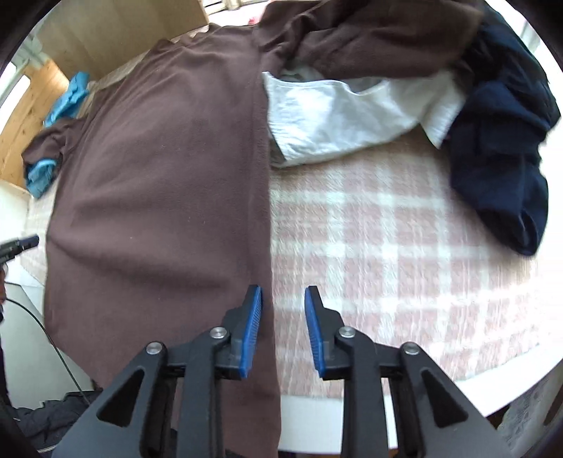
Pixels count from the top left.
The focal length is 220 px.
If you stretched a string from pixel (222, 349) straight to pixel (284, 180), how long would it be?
121 mm
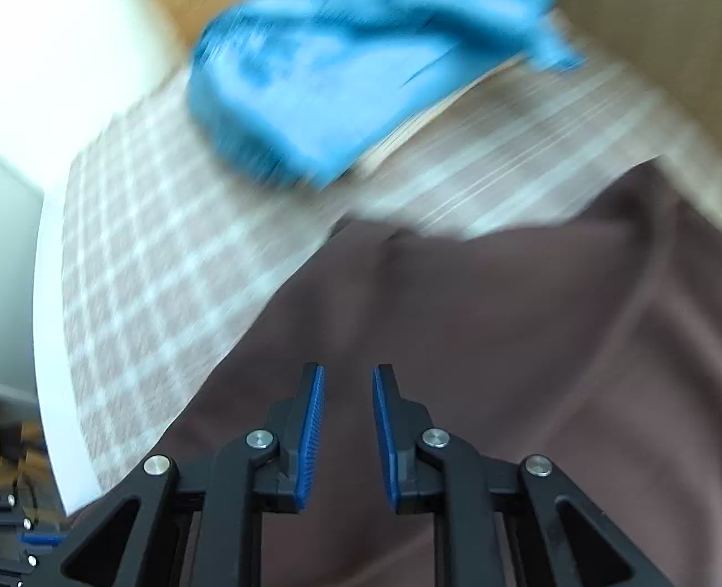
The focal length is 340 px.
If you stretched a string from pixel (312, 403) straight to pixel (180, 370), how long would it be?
163 mm
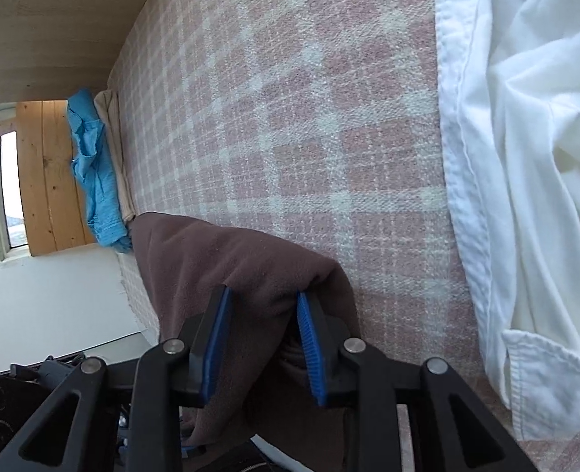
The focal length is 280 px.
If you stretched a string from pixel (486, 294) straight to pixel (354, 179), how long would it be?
77 mm
